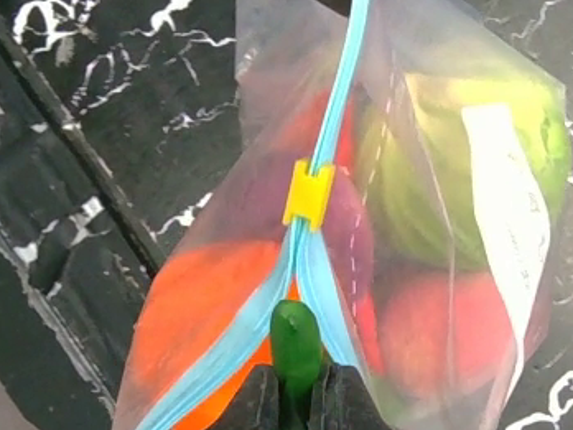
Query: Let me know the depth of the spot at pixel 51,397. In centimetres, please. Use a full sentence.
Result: Seen from the camera, the spot at pixel 51,397 lies at a depth of 43.5 cm.
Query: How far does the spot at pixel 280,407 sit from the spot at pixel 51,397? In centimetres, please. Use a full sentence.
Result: distance from the spot at pixel 51,397 to the spot at pixel 280,407 is roughly 34.1 cm
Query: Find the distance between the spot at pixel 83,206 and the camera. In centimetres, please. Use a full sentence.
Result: Seen from the camera, the spot at pixel 83,206 lies at a depth of 42.6 cm.
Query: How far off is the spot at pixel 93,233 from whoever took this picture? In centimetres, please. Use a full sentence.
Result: In this image, the depth of the spot at pixel 93,233 is roughly 42.5 cm.
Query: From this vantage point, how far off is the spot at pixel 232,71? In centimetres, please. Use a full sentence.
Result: The camera is separated from the spot at pixel 232,71 by 40.3 cm.
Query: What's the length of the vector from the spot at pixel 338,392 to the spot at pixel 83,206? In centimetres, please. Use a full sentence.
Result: Between the spot at pixel 338,392 and the spot at pixel 83,206, the distance is 33.2 cm.
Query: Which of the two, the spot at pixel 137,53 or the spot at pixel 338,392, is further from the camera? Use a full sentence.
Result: Depth comparison of the spot at pixel 137,53 and the spot at pixel 338,392: the farther is the spot at pixel 137,53.
